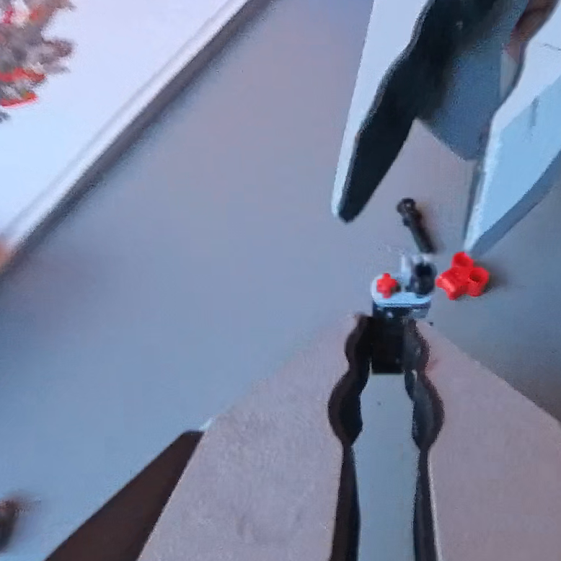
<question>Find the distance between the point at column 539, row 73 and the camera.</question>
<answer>12.1 cm</answer>
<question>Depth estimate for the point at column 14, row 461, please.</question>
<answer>18.4 cm</answer>
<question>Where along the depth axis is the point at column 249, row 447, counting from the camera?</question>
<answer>9.1 cm</answer>
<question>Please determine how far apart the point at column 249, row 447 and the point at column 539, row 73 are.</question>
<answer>9.6 cm</answer>
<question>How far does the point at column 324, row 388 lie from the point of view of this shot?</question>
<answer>10.4 cm</answer>
